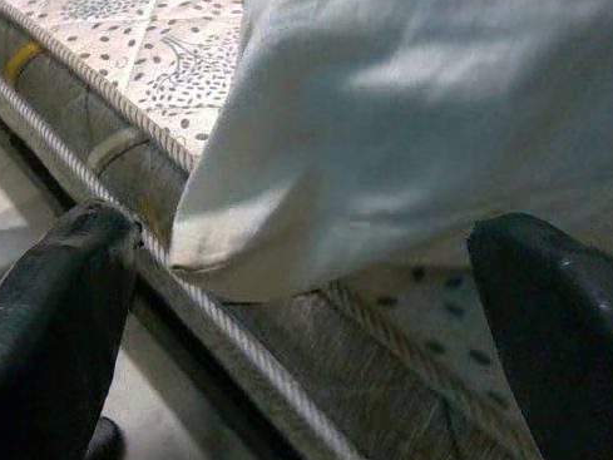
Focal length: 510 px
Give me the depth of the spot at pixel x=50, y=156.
Around 16.2 inches.
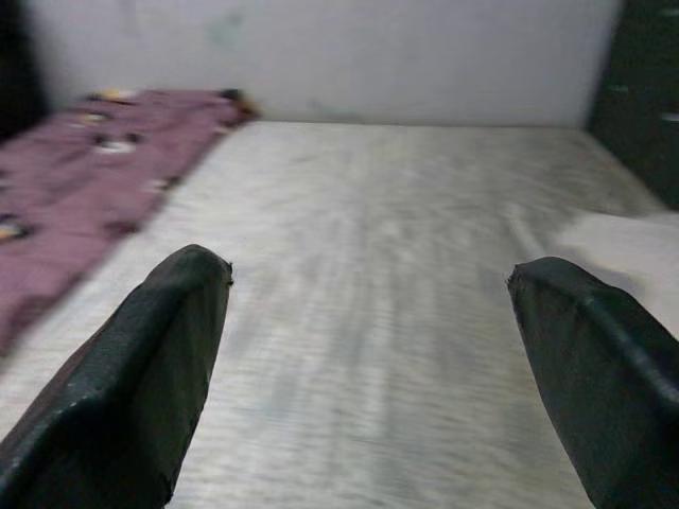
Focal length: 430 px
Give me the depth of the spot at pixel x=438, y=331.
Around 24.2 inches.
